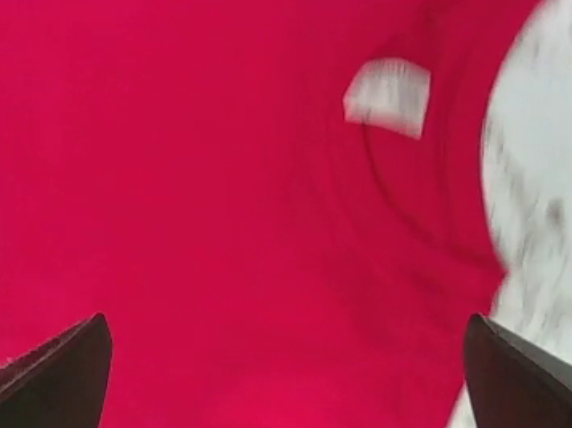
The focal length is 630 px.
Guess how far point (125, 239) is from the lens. 38.2 centimetres
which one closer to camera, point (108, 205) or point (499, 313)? point (499, 313)
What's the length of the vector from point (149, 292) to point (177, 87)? 12.2 centimetres
